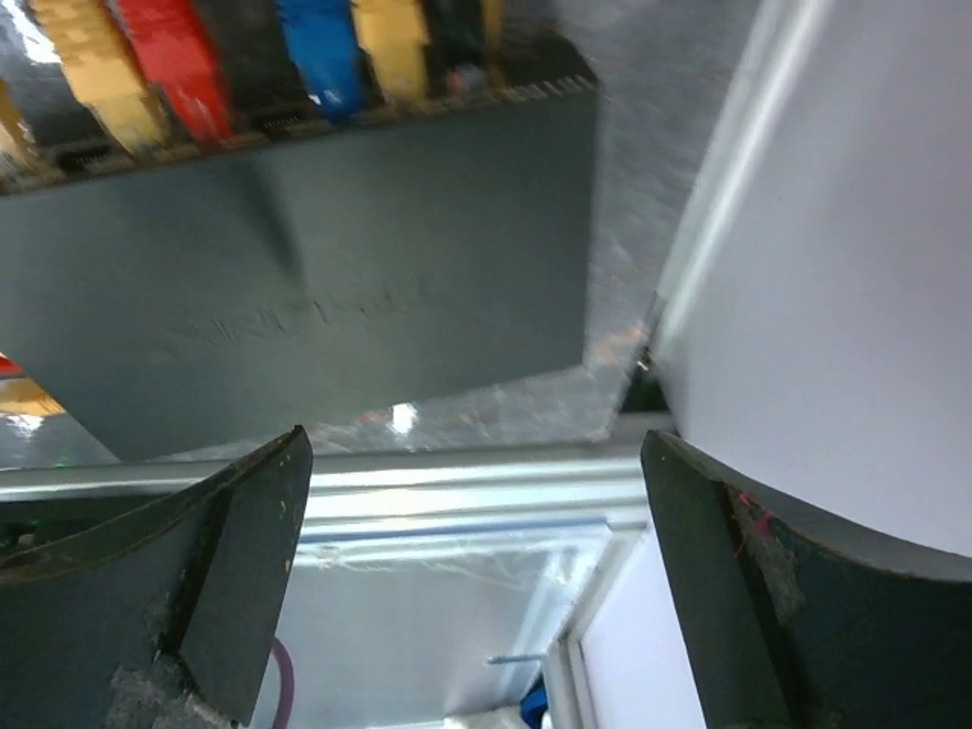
<question>can u tell if the yellow connector seen at [107, 79] is left or right of gripper
Answer in a sentence.</question>
<answer>The yellow connector seen at [107, 79] is positioned to the gripper's left.</answer>
<question>How far ahead of the fingertips, in the direction they point, is the red plug seen at [167, 31]? Answer in a sentence.</question>
<answer>Depth-wise, along the approach, the red plug seen at [167, 31] lies in front of the fingers by 4.1 cm.</answer>
<question>Is the red plug seen at [167, 31] on the gripper's right or left side? Answer in a sentence.</question>
<answer>From the hand's current position, the red plug seen at [167, 31] is to the left.</answer>
